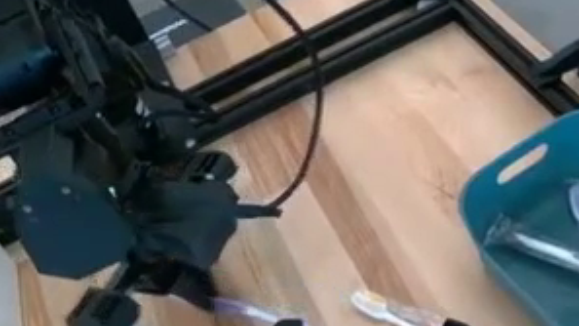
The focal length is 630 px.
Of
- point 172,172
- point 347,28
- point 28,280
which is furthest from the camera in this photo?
point 347,28

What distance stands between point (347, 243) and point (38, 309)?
0.302 meters

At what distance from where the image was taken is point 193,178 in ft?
1.663

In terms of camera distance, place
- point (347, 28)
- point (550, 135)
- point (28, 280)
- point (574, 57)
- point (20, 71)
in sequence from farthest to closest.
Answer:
1. point (347, 28)
2. point (28, 280)
3. point (574, 57)
4. point (550, 135)
5. point (20, 71)

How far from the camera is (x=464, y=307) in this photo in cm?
47.7

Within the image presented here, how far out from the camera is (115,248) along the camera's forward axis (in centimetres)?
37.4

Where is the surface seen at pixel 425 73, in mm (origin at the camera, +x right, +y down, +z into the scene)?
(140, -90, 658)

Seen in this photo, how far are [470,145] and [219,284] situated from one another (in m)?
0.260

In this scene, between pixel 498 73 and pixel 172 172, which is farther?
pixel 498 73

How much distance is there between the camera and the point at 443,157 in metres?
0.580

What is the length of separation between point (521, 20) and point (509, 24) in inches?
53.61

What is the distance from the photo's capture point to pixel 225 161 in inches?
20.26

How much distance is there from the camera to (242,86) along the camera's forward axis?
709 mm

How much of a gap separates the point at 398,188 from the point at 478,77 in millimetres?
152

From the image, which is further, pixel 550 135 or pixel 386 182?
pixel 386 182

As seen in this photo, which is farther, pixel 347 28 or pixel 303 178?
pixel 347 28

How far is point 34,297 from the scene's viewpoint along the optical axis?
1.986 ft

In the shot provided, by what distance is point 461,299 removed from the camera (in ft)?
1.582

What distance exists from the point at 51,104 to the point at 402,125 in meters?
0.342

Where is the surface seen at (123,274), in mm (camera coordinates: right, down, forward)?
(-122, 82, 465)

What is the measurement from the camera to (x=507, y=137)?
0.574 metres

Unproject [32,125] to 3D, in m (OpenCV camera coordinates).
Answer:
(-0.152, -0.021, 0.383)

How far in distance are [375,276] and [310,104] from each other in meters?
0.225
